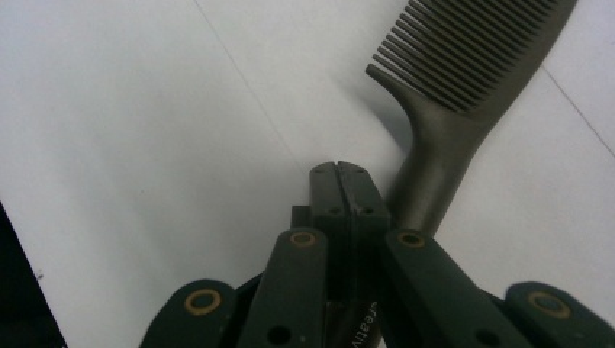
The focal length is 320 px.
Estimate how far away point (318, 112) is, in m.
0.117
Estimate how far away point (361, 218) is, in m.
0.074
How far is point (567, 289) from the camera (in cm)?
10.4
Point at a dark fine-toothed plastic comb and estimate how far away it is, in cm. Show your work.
Position in the image: (464, 48)
Opposite edges: (380, 47), (496, 120)
Apparent size = √((496 − 380)² + (120 − 47)²) = 137 px
True size ≈ 4.6 cm
Depth = focal length × true size ÷ apparent size = 320 × 4.6 ÷ 137 = 10.7 cm
